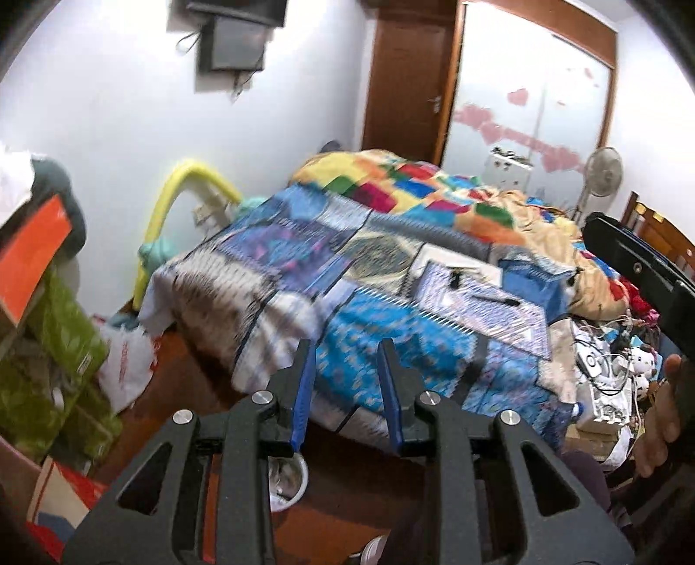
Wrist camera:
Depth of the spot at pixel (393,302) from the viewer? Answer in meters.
0.503 m
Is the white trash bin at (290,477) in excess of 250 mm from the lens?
Yes
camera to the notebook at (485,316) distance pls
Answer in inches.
19.3 in
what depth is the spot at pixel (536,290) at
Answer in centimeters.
57.9 cm
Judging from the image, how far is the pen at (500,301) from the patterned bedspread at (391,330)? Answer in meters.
0.280 m
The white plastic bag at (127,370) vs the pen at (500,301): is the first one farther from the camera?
Yes
